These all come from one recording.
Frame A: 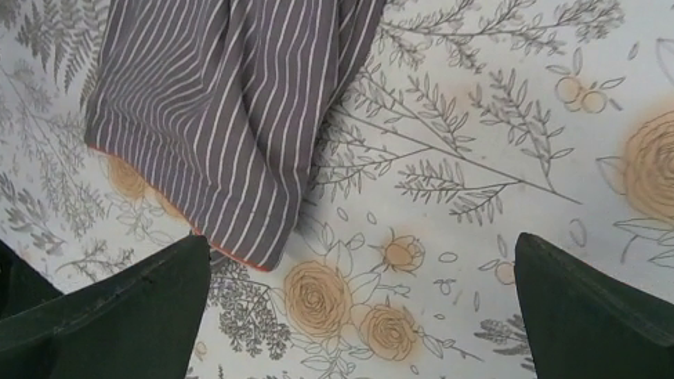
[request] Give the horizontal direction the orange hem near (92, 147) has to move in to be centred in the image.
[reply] Right.
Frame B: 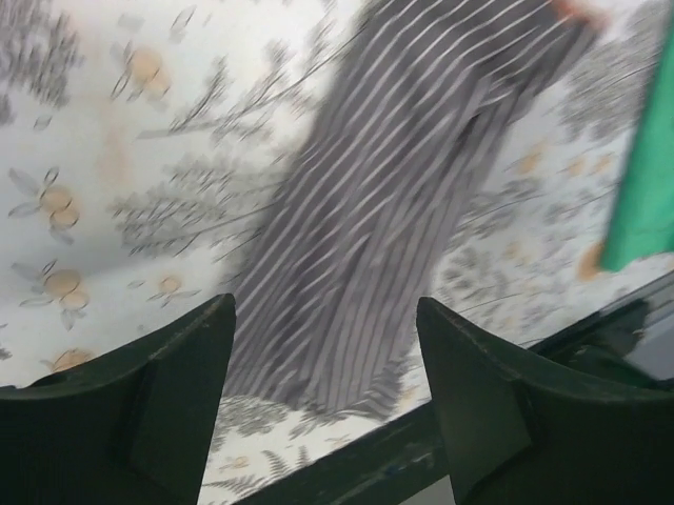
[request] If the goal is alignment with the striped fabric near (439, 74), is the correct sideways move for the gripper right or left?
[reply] Right.
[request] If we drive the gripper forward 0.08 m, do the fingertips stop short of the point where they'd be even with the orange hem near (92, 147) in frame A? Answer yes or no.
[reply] Yes.
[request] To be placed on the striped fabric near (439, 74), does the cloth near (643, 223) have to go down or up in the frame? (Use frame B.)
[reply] Up.
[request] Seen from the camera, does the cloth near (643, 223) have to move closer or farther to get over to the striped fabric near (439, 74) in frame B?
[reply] Closer.
